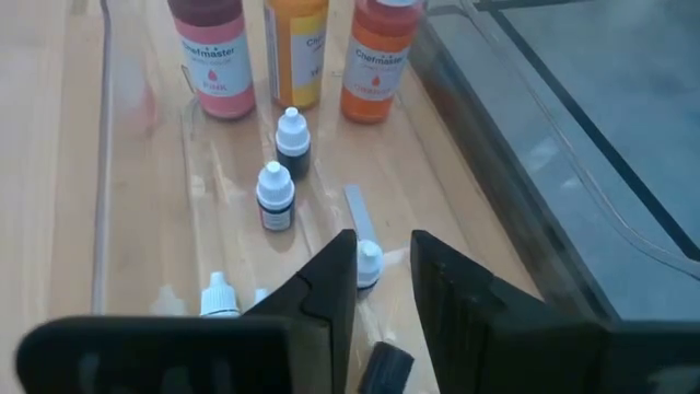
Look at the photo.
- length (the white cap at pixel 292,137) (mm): 24
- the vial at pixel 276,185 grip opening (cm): 1.6
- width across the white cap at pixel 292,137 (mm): 15
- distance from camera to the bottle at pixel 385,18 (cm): 16.9
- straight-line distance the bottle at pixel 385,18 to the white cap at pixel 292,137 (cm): 7.3
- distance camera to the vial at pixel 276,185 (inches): 6.1
